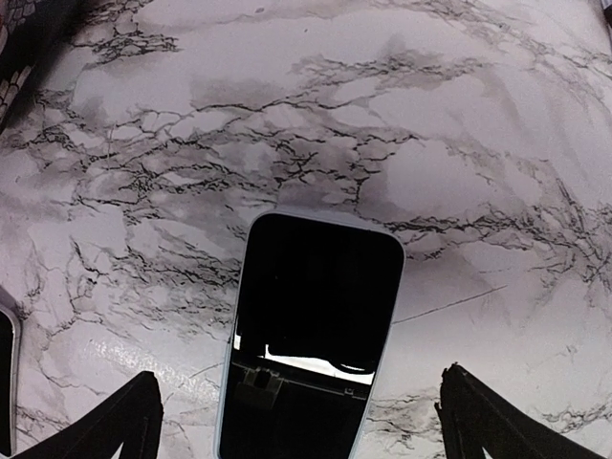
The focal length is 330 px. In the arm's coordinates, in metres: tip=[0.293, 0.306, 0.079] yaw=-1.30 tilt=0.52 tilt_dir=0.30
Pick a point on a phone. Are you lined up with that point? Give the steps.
Phone: at (311, 326)
Spot straight below the gripper: (302, 348)
Error right in the image ≈ 0.004 m
Error up in the image ≈ 0.011 m
Image right, in the arm's axes = (cos(yaw), sin(yaw)) = (cos(-1.30), sin(-1.30)) = (0.267, -0.964)
Image up, in the arm's axes = (-sin(yaw), cos(yaw)) = (0.964, 0.267)
Move = error right × image right + error up × image up = 0.004 × (0.267, -0.964) + 0.011 × (0.964, 0.267) = (0.012, -0.001) m
Target = tip + move = (0.293, 0.306) + (0.012, -0.001) = (0.305, 0.305) m
Length of the move = √(0.012² + (-0.001)²) = 0.012 m
Lined up (within 0.02 m)? 0.012 < 0.02, so yes
